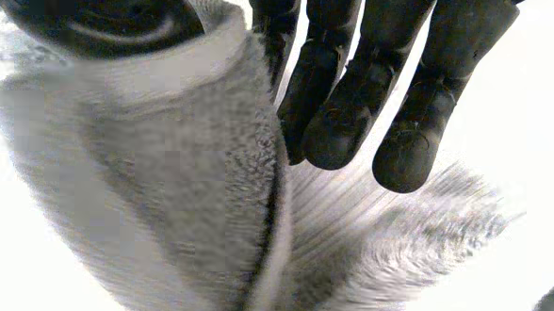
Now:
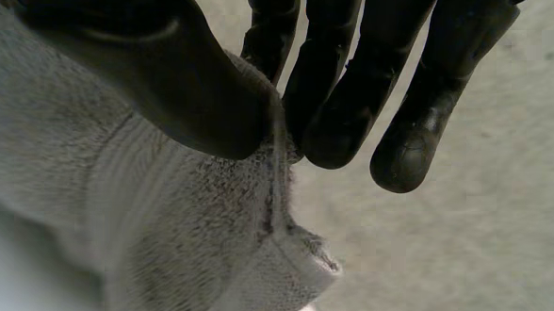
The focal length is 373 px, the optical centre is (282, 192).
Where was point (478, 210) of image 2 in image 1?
out of view
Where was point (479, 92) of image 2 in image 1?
out of view
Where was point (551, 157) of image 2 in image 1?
out of view
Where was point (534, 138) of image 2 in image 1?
out of view
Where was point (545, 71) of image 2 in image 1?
out of view
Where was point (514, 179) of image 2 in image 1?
out of view
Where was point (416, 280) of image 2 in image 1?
out of view
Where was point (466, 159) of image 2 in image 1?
out of view
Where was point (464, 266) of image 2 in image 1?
out of view
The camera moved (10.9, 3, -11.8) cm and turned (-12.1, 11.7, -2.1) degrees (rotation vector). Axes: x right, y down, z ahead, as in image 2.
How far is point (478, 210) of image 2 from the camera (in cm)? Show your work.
In image 1: out of view, so can't triangulate
Depth ≈ 63.6 cm
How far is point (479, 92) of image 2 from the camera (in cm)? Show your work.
In image 1: out of view, so can't triangulate
Depth ≈ 61.8 cm
